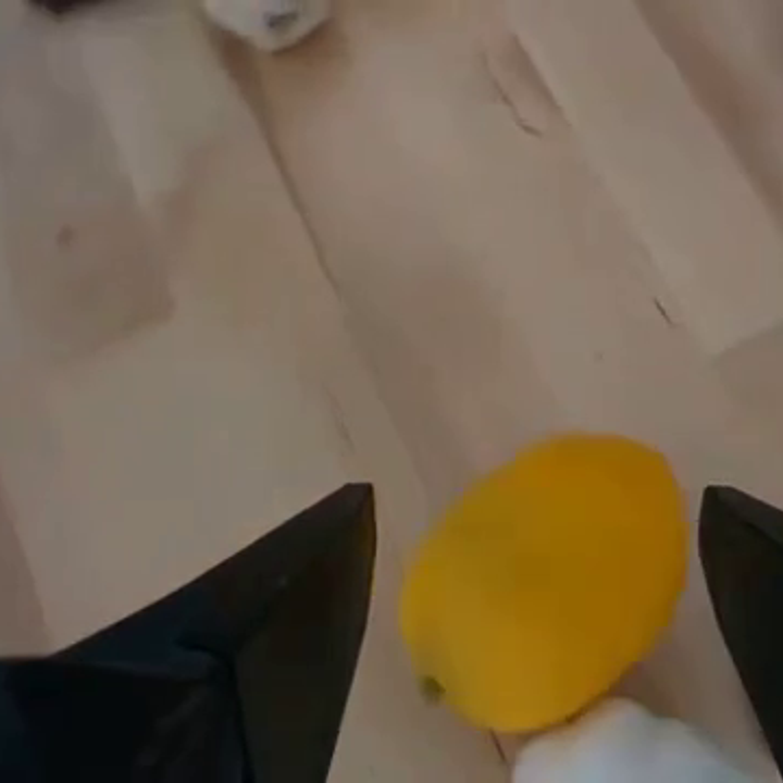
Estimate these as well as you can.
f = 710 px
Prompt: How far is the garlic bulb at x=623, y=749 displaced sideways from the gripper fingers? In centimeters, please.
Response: right: 1.9

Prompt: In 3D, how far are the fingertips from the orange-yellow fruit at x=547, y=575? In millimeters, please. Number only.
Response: 40

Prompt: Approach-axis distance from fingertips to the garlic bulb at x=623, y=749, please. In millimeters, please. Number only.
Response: 18

